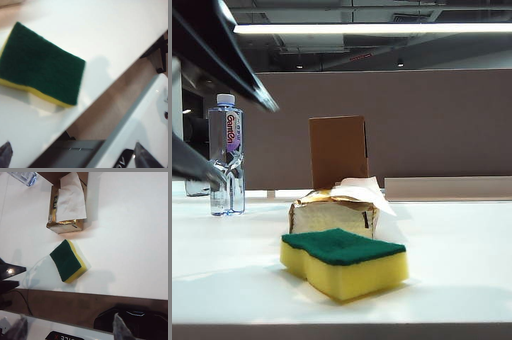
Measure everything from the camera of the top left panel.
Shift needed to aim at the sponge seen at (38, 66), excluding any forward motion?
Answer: left 50 millimetres, then up 7 millimetres
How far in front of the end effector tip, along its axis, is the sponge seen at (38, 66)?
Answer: approx. 106 millimetres
